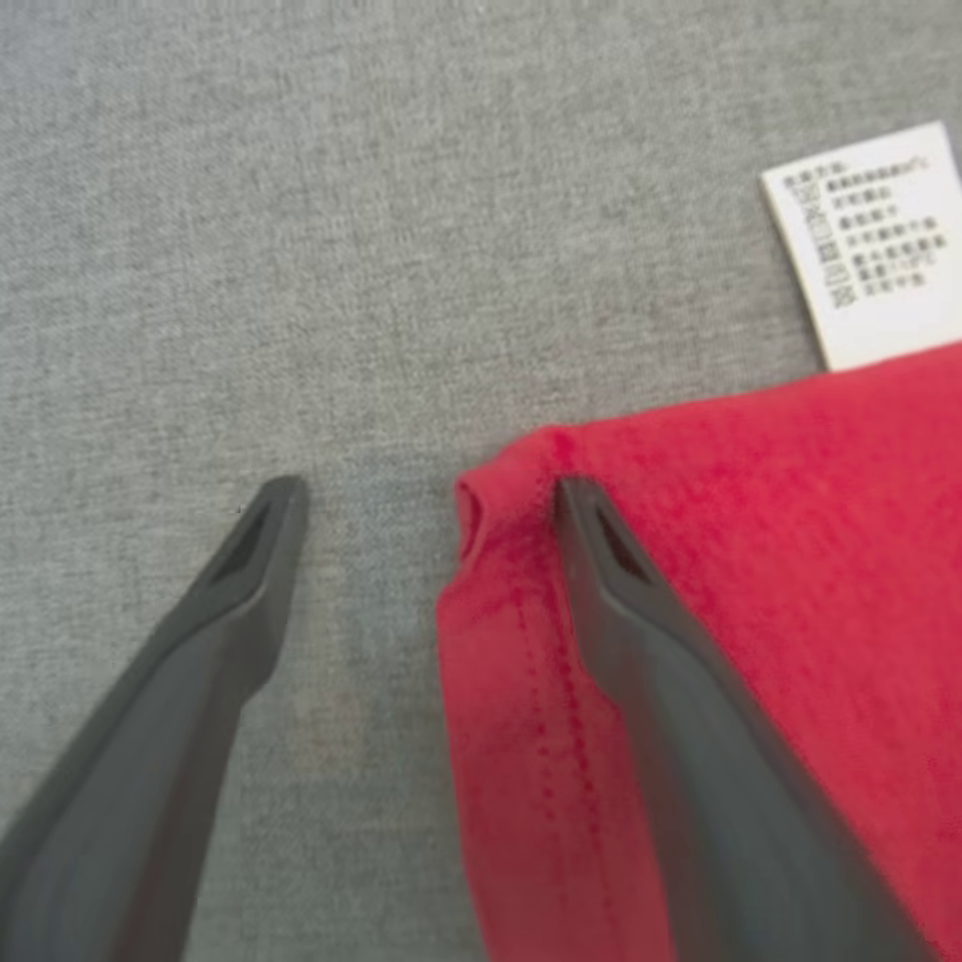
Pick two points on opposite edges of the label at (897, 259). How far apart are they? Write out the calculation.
Actual span ≈ 3.1 cm
Edges: (856, 144), (928, 346)
Span in the image = √((928 - 856)² + (346 - 144)²) = 214 px
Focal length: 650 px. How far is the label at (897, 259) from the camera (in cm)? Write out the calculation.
Distance from the camera = focal length · actual span / span in the image = 650 · 3.1 / 214 = 9.4 cm
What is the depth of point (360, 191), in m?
0.104
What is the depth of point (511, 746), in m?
0.096
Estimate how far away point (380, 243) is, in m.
0.102
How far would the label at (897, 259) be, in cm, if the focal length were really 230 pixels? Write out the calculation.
Distance from the camera = focal length · actual span / span in the image = 230 · 3.1 / 214 = 3.3 cm
